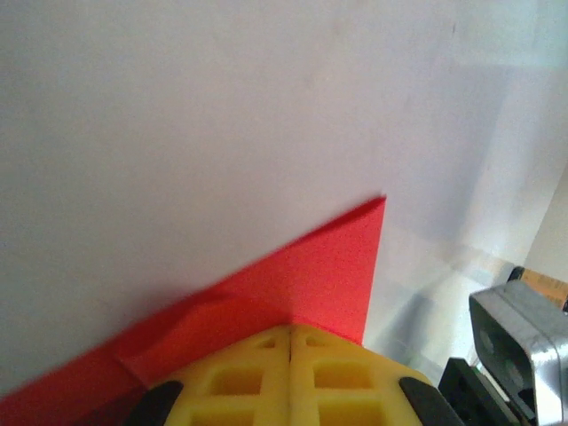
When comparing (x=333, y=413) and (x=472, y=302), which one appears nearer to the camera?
(x=333, y=413)

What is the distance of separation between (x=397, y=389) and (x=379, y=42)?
2.88 inches

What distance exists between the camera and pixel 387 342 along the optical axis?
0.16 m

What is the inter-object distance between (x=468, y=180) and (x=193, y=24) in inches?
6.24

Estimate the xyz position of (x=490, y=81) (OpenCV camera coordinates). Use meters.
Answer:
(0.085, -0.055, 0.143)

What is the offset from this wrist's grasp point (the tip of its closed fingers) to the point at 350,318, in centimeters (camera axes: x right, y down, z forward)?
(2.1, 0.1, 2.5)

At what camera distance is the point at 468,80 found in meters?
0.13

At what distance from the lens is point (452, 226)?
6.93 inches

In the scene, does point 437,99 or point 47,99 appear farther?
point 437,99

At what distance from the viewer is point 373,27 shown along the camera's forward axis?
0.252ft

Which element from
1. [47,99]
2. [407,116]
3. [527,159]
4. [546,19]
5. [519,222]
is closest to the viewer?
[47,99]

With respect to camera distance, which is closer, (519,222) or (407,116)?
(407,116)

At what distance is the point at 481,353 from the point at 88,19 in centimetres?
18.9

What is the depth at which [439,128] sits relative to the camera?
0.402ft

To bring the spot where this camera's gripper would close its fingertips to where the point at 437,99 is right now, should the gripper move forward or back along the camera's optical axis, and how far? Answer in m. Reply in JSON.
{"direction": "forward", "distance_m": 0.019}

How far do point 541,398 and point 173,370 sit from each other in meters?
0.13

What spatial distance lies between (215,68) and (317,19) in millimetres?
24

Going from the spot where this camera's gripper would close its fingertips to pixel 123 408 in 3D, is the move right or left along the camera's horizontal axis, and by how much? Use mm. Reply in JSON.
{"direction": "left", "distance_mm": 31}

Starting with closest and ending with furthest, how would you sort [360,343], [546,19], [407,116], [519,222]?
[407,116] < [360,343] < [546,19] < [519,222]

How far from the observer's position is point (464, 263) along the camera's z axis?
0.23 meters

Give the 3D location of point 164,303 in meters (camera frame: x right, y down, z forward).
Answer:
(-0.021, 0.016, 0.062)

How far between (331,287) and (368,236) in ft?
0.06

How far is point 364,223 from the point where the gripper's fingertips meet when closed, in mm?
39

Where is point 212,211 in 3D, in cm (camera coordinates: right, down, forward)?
(-1.3, 0.0, 6.2)

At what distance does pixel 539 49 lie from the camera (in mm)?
180

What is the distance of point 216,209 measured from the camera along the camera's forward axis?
0.06m

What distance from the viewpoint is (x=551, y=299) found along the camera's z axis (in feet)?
1.34
